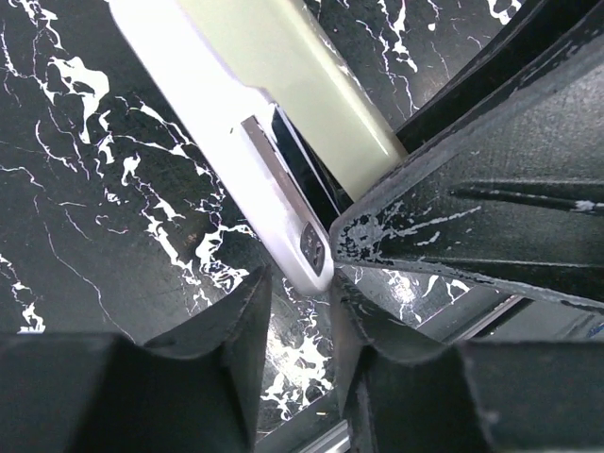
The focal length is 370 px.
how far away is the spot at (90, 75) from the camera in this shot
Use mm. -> 248
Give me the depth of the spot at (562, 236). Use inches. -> 3.3
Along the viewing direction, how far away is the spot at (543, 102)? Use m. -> 0.069
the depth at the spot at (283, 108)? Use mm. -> 93
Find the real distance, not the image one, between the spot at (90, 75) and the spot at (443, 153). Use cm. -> 25.8
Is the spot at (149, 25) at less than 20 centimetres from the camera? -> yes
